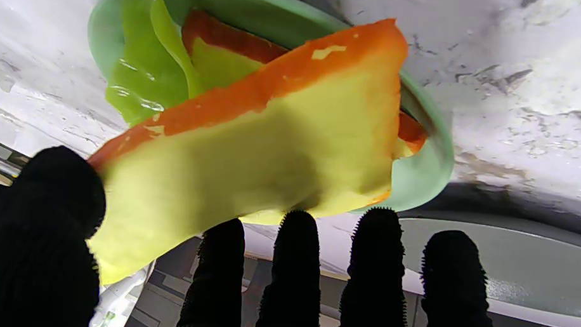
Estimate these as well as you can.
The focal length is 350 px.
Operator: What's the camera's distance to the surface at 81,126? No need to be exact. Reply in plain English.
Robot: Approximately 38 cm.
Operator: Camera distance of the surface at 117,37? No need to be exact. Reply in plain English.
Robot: The surface at 117,37 sits about 15 cm away.
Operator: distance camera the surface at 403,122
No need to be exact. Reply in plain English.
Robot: The camera is 14 cm from the surface at 403,122.
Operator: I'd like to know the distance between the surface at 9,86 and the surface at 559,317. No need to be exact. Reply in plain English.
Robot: That's roughly 63 cm.
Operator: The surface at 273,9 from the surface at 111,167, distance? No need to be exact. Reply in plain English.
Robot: About 7 cm apart.
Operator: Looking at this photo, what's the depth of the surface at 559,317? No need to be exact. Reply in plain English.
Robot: Depth: 37 cm.
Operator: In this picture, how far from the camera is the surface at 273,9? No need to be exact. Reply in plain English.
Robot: 12 cm from the camera.
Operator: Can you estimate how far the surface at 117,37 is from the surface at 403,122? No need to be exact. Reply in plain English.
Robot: 13 cm
